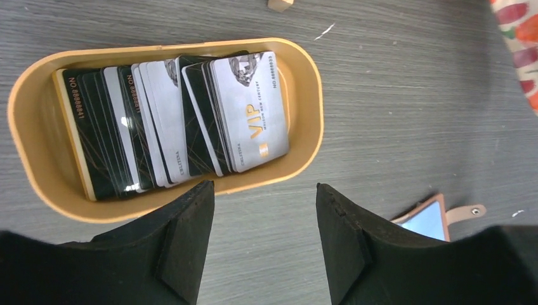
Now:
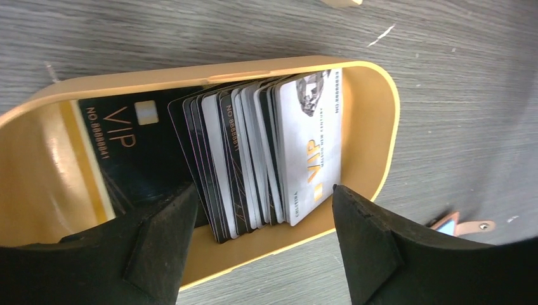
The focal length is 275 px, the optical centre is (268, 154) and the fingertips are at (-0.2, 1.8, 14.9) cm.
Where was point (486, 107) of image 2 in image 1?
[444, 92]
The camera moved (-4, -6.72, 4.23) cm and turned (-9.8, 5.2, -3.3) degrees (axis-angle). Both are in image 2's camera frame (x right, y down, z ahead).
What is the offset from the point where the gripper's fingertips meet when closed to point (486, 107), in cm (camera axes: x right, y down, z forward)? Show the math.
Match in image 1: (444, 92)
Lens distortion: small
Corrected for the turn = (444, 92) rotated by (9.8, -5.2, 3.3) degrees = (423, 55)
Parallax in x = 423 - 486 = -63 px
Pixels from centre = 423 - 268 = 155 px
Depth = (focal length · move right - pixels from centre · move ahead) / parallax = (275 · (-4) - 155 · 4.23) / (-63) = (-1100 - 655.65) / (-63) = -1755.65 / (-63) = 27.9 cm
Right of the camera ≈ 22.4 cm
Down from the camera ≈ -4.9 cm
Offset = (right, down, depth) - fingertips = (22.4, -4.9, 27.9) - (-0.2, 1.8, 14.9) = (22.6, -6.7, 13.0) cm
Between the fingers? no
